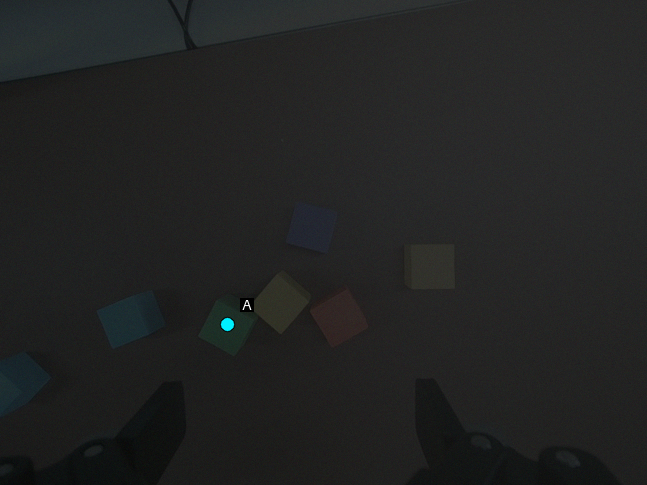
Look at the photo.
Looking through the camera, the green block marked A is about 21.8 inches away.
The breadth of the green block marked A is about 2.6 inches.
